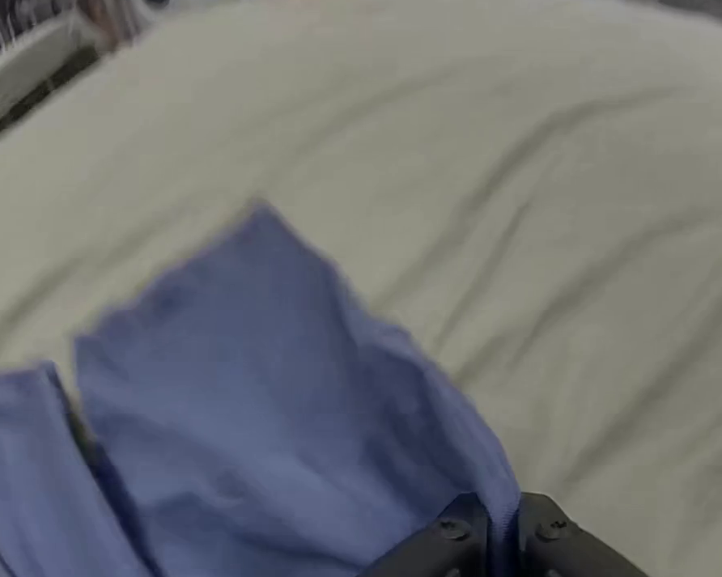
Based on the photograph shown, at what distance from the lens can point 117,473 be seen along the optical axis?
0.613ft

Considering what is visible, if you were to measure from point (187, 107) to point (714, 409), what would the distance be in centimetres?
60.0

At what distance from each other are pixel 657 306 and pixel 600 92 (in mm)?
264

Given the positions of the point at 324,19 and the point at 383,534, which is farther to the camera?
the point at 324,19

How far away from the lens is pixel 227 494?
0.171 meters

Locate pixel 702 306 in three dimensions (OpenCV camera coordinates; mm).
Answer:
(178, 8, 195)

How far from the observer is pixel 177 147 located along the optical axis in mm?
452

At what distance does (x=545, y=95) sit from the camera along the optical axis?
37.3 centimetres

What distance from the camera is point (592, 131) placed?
321 millimetres

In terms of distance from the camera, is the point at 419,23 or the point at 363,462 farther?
the point at 419,23

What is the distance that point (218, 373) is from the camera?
0.697 feet

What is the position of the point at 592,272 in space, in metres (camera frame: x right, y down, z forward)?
(0.125, -0.010, 0.228)

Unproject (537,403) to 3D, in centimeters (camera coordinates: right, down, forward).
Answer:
(7.6, 5.2, 18.9)

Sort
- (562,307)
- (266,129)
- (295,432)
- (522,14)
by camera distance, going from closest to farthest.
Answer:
(295,432)
(562,307)
(266,129)
(522,14)

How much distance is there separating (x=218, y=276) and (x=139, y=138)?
357 millimetres

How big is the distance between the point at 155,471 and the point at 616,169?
13.06 inches

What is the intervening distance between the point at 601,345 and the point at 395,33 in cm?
52.6

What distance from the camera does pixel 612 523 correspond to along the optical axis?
146mm

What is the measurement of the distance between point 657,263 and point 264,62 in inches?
21.79

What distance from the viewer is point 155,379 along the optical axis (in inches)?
8.61

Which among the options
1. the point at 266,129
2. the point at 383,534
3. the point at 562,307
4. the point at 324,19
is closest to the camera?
the point at 383,534

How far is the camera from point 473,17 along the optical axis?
0.575 meters

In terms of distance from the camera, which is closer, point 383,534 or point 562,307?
point 383,534
